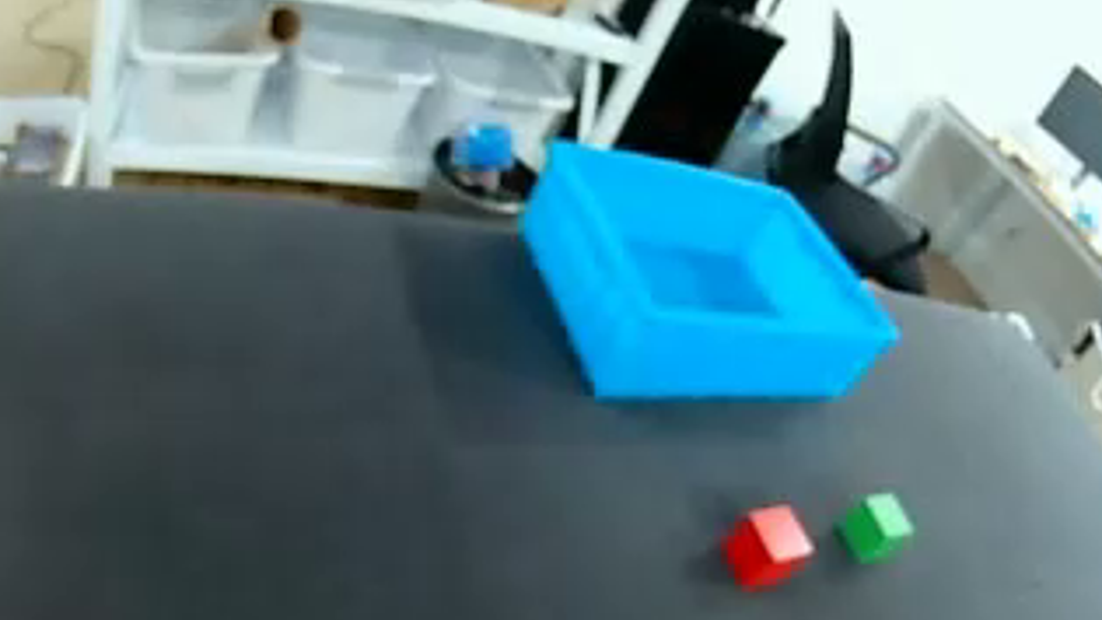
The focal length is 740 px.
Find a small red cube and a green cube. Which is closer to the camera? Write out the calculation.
Small red cube: at (767, 541), depth ≈ 36.2 cm
Green cube: at (876, 523), depth ≈ 41.4 cm
Comparison: 36.2 < 41.4
Closer: small red cube
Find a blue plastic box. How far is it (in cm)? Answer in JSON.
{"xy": [697, 285], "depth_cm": 55.4}
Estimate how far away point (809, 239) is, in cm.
55.0
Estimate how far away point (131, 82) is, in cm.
122.0
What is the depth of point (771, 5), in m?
1.78
